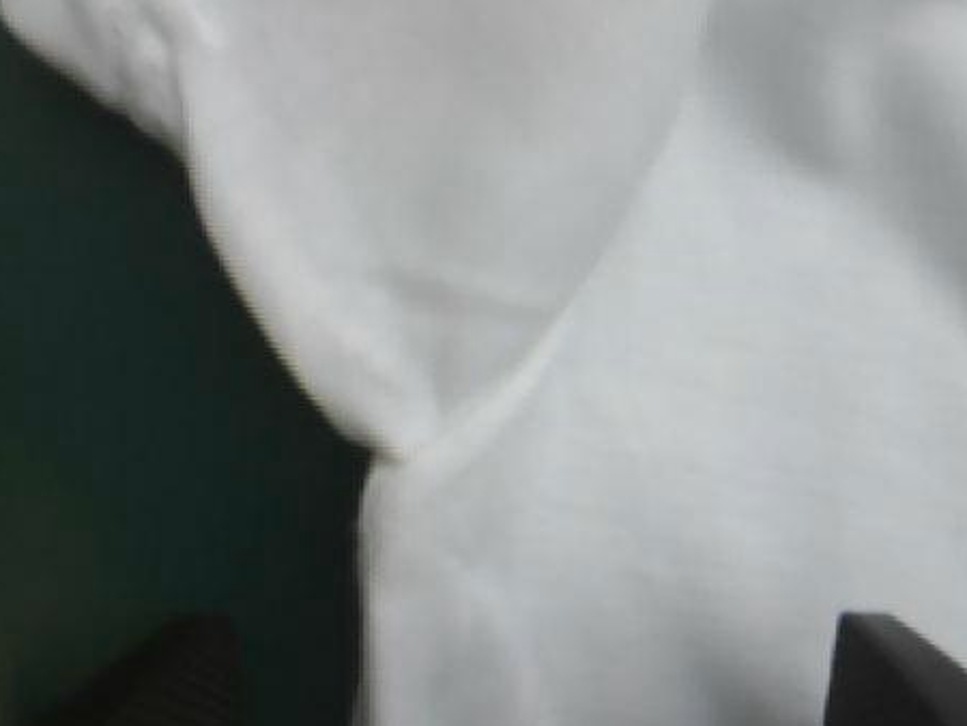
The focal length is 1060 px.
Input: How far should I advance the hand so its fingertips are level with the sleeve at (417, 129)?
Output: 1.3 in
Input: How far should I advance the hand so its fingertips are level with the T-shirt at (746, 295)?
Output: 1.3 in
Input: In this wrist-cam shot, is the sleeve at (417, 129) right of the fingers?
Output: no
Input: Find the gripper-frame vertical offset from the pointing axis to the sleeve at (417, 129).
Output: up by 2.3 in
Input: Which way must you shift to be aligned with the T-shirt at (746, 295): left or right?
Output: right
